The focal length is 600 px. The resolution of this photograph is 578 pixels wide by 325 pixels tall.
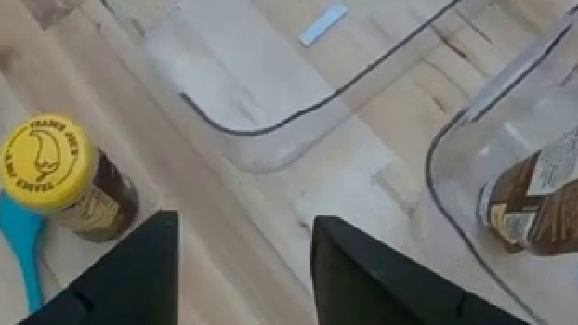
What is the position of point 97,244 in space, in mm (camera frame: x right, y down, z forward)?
(-125, 53, 381)

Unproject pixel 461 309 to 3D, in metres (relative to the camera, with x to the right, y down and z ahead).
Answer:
(0.019, 0.017, 0.073)

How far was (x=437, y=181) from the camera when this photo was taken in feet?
1.296

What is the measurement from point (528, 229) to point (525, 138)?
0.320ft

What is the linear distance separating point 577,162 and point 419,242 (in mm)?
110

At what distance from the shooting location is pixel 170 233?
0.093 meters

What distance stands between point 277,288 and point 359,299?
297 millimetres

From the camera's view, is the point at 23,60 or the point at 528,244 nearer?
the point at 528,244

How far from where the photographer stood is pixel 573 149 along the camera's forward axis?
31.1cm

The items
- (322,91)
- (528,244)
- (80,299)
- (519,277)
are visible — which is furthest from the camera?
(322,91)

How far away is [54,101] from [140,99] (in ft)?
0.207

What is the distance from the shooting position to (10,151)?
0.284 meters

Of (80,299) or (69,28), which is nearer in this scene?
(80,299)

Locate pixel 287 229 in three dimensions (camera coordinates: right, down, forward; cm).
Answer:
(-0.3, 4.2, 38.5)

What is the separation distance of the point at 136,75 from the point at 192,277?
0.148 meters

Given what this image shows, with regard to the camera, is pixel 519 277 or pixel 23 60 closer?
pixel 519 277

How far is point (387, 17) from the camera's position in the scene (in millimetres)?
429

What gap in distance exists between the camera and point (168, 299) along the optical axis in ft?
0.295

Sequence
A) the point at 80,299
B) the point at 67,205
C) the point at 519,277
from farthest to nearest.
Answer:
1. the point at 519,277
2. the point at 67,205
3. the point at 80,299

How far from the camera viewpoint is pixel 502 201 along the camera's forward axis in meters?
0.357

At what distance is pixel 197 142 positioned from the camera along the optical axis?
1.320 ft

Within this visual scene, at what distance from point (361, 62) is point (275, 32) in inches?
2.46

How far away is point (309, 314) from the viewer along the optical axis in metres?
0.370
